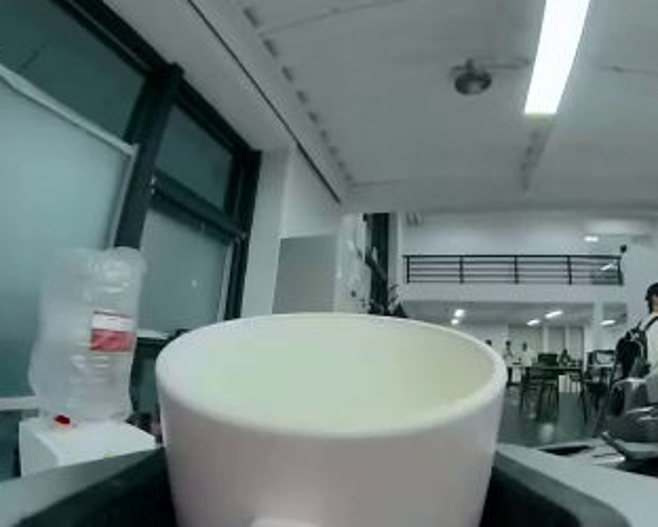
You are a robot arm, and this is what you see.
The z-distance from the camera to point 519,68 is 1.67 m.
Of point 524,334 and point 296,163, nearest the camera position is point 296,163.
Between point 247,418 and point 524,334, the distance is 5.12 m.
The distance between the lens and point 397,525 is 0.06 m.
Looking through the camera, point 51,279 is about 0.63 m away.
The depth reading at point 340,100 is 2.15 m.
